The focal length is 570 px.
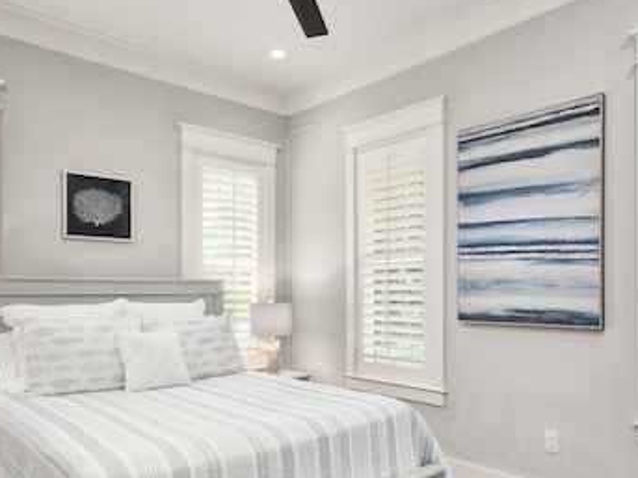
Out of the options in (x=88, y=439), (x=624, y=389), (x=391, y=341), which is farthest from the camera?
(x=391, y=341)

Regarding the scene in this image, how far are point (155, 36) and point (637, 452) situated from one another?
377 centimetres

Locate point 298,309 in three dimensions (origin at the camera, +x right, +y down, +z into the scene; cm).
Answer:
(-16, 60, 474)

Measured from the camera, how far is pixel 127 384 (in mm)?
3015

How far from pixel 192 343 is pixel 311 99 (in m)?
2.32

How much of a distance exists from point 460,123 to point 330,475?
7.50 feet

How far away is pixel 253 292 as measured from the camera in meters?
4.65

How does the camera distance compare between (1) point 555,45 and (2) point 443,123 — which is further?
(2) point 443,123

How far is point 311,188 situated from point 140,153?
131 centimetres

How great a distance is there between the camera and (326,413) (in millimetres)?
2397

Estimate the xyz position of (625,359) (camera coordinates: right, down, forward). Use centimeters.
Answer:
(151, 59, 264)

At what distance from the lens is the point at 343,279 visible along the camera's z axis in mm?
4341

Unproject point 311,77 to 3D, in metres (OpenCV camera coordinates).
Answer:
(-0.04, -1.23, 4.58)

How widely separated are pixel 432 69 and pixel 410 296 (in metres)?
1.49

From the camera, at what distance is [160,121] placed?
428 centimetres

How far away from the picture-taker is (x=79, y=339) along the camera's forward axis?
10.1 feet

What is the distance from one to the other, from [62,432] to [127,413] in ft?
0.99

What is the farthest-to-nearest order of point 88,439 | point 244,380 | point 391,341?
point 391,341 > point 244,380 > point 88,439

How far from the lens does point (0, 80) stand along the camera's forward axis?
3613 millimetres

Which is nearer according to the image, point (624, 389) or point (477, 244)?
point (624, 389)

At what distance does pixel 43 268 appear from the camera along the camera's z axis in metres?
3.69

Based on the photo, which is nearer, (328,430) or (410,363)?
(328,430)

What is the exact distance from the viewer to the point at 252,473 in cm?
201
